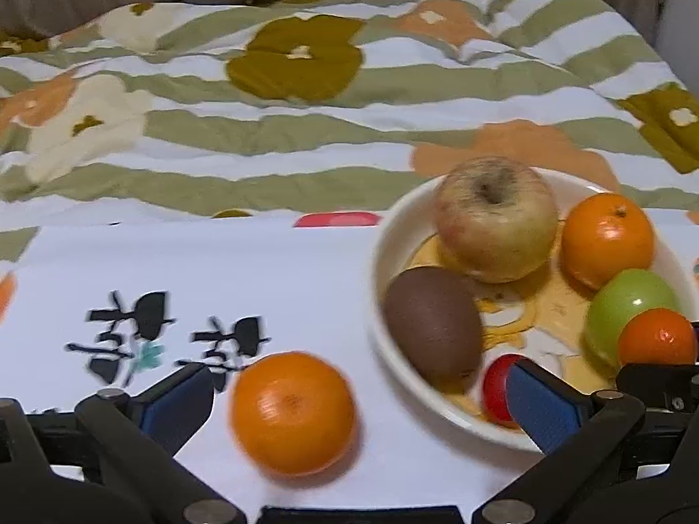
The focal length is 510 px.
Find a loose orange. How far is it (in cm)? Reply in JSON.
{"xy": [293, 414], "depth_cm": 20.6}
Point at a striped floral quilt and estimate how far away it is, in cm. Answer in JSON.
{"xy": [300, 109], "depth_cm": 77.8}
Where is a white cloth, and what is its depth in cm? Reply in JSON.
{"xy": [232, 272], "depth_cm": 31.9}
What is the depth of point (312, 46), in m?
0.862
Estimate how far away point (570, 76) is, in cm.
75.5
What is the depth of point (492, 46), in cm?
91.7
